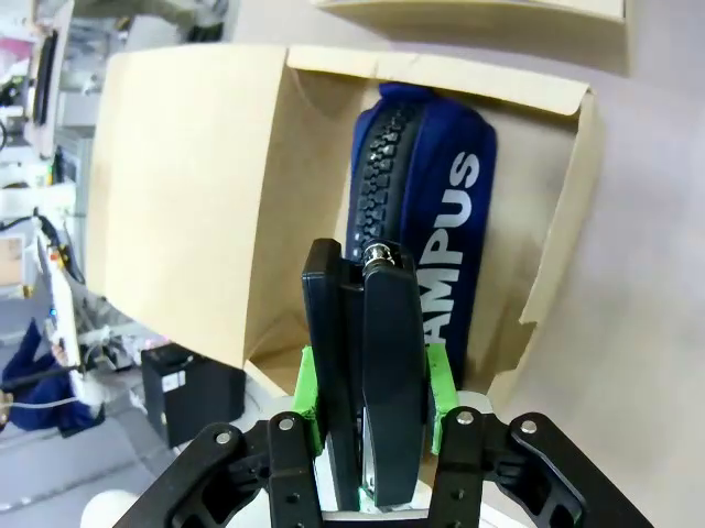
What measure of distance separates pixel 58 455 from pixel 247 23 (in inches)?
165.35

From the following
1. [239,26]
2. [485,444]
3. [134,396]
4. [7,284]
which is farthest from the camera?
[134,396]

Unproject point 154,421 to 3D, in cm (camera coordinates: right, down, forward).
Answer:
(-99.1, 75.2, 175.2)

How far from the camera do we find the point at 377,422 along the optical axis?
12.4cm

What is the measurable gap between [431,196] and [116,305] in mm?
317

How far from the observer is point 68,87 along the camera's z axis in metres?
1.323

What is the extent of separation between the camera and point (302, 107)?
0.259 m

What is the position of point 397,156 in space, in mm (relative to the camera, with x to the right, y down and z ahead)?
(22, -57, 193)

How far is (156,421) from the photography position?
1.740 m

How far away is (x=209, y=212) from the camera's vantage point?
28.2cm

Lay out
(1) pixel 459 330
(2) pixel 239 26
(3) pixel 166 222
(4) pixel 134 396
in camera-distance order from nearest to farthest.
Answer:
(1) pixel 459 330 → (3) pixel 166 222 → (2) pixel 239 26 → (4) pixel 134 396

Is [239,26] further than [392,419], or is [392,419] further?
[239,26]

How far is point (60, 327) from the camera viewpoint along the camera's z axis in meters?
1.690

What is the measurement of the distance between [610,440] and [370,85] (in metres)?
0.314

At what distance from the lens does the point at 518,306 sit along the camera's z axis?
0.824 feet

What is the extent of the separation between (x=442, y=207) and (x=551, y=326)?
0.108 metres

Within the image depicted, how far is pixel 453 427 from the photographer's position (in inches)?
3.93

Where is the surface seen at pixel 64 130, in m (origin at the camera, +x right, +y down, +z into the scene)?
(-1.487, -0.731, 1.607)

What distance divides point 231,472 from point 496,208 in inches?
8.72

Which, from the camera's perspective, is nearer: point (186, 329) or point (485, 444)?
point (485, 444)

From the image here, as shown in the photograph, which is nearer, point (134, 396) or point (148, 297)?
point (148, 297)

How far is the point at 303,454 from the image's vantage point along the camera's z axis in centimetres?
9.1

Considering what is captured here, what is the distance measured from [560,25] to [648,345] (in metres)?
0.190
